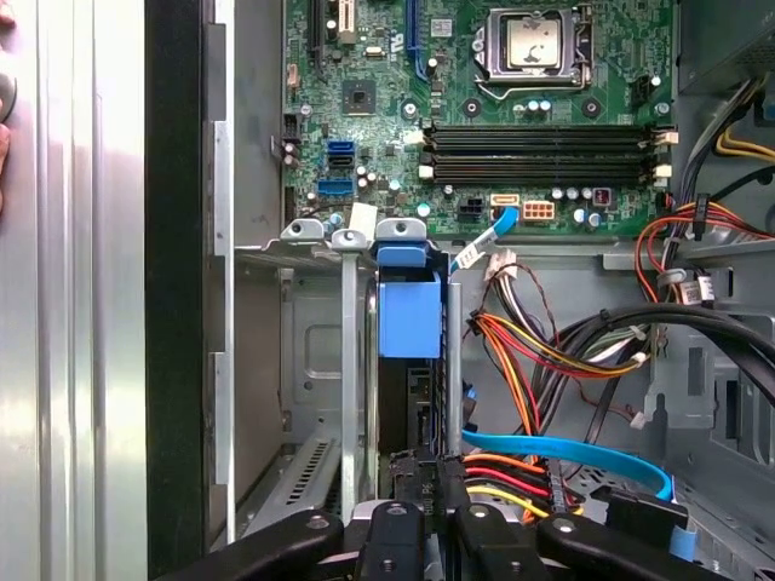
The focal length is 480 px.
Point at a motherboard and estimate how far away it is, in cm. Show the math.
Position in the image: (440, 111)
Edge pixels: (283, 119), (671, 119)
Size in the image = 671 - 283 = 388 px
Real size: about 24.6 cm
Depth = focal length * real size / size in the image = 480 * 24.6 / 388 = 30.4 cm
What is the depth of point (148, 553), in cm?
15.5
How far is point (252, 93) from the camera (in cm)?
26.0
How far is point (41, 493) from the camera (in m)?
0.336
